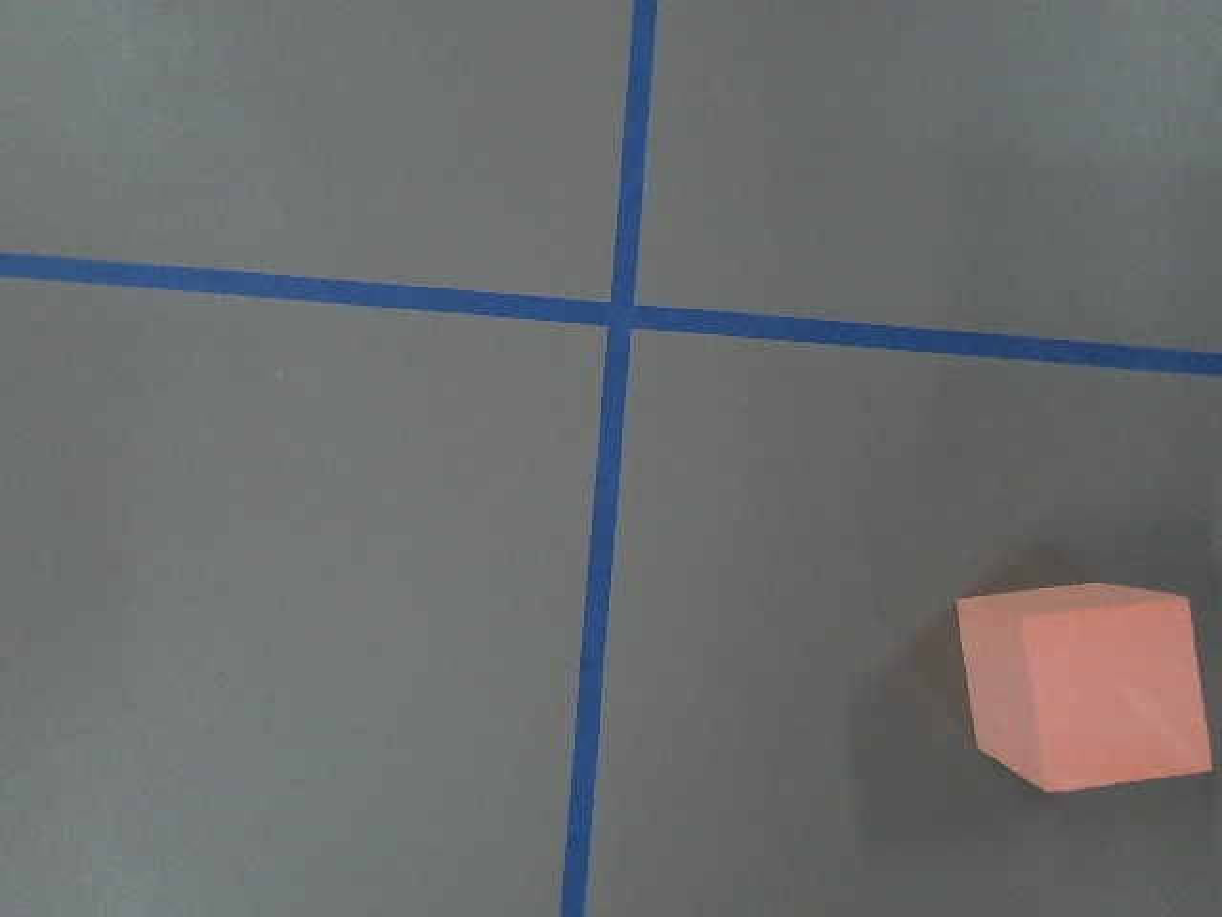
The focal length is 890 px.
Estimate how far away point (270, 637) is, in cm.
36.5
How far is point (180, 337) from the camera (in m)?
0.37
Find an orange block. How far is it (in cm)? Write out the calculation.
Position in the image: (1085, 686)
Edges: (968, 701), (1198, 670)
Apparent size = sqrt((1198 - 968)^2 + (701 - 670)^2) = 232 px
Actual size: about 8.4 cm
Distance = focal length * actual size / apparent size = 890 * 8.4 / 232 = 32.2 cm
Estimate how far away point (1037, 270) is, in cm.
37.4
